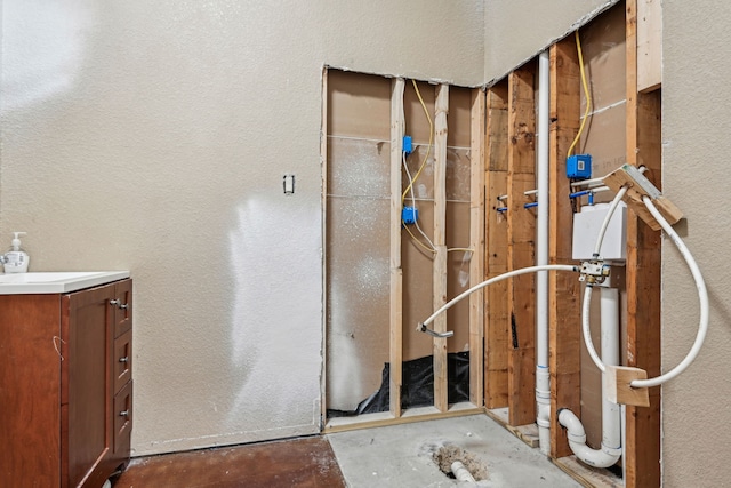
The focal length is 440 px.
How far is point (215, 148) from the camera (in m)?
2.038
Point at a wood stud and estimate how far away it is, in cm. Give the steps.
Location: (521, 245)
Endpoints: (521, 66), (521, 423)
Span in the image = 423 - 66 = 357 px
Physical span ≈ 175.3 cm
Distance from the camera = focal length × physical span / span in the image = 440 × 175.3 / 357 = 216.1 cm
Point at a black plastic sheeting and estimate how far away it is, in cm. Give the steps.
Location: (417, 385)
Endpoints: (328, 414), (468, 369)
Span in the image = √((468 - 328)² + (414 - 369)²) = 147 px
Physical span ≈ 78.4 cm
Distance from the camera = focal length × physical span / span in the image = 440 × 78.4 / 147 = 234.7 cm
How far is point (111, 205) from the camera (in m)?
1.925
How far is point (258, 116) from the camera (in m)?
2.091
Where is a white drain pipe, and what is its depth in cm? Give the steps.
Location: (543, 260)
Endpoints: (543, 452), (546, 50)
Span in the image = √((546 - 543)² + (452 - 50)²) = 402 px
Physical span ≈ 180.0 cm
Distance from the camera = focal length × physical span / span in the image = 440 × 180.0 / 402 = 197.0 cm
